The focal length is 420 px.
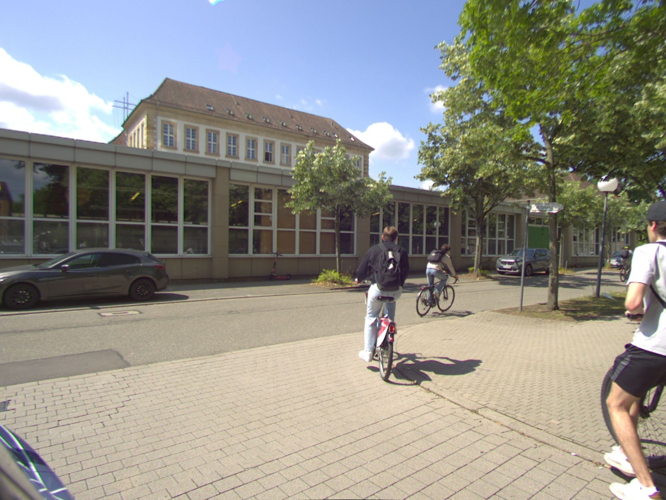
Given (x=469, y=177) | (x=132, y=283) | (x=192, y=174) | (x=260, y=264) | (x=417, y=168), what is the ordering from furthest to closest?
(x=417, y=168) → (x=469, y=177) → (x=260, y=264) → (x=192, y=174) → (x=132, y=283)

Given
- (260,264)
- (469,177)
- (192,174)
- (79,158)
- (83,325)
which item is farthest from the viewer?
(469,177)

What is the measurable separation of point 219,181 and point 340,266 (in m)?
7.25

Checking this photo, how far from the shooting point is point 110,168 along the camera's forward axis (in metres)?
14.8

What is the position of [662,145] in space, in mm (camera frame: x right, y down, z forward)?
(10520, -3233, 12738)

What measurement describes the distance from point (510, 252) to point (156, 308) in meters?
26.3

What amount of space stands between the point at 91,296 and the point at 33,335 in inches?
122

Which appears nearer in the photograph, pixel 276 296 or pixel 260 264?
pixel 276 296

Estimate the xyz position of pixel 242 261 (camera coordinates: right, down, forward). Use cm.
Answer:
(-417, 49, 1951)

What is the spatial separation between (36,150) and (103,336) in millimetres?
8731

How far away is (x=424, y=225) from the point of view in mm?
24793

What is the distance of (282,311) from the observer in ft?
38.8

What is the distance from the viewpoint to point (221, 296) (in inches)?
583

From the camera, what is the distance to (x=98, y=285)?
1144 cm

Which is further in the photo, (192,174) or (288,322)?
(192,174)

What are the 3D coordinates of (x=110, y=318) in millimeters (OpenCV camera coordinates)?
(-5442, 1644, 10508)

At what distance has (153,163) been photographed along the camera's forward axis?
15.6 meters

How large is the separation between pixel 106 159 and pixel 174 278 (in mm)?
4728

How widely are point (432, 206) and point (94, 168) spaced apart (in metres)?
17.2

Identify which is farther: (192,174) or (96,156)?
(192,174)

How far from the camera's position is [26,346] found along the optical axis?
7341 millimetres

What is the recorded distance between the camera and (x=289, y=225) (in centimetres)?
1958

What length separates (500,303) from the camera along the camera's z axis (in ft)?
46.3
